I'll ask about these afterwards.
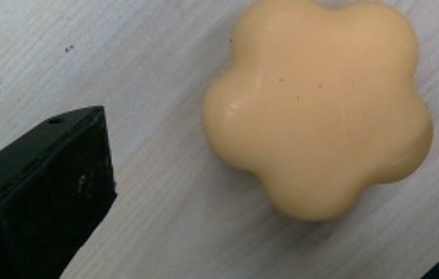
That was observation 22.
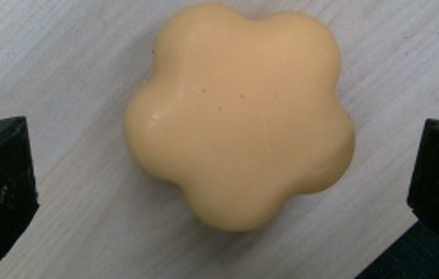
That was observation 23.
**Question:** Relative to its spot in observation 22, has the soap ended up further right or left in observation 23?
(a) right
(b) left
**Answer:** b

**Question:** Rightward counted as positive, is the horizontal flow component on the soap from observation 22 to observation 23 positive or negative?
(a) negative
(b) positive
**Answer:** a

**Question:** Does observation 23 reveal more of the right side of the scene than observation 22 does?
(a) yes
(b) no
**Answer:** a

